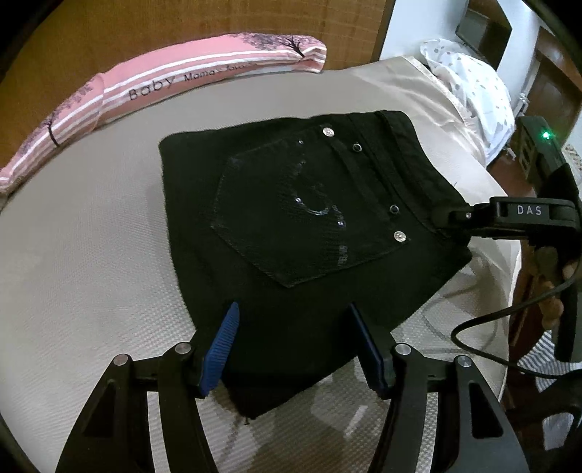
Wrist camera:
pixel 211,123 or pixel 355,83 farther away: Pixel 355,83
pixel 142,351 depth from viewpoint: 13 centimeters
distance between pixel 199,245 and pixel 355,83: 57 centimeters
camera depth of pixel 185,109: 30 centimeters
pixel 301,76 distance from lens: 43 centimeters
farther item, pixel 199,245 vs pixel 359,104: Pixel 359,104
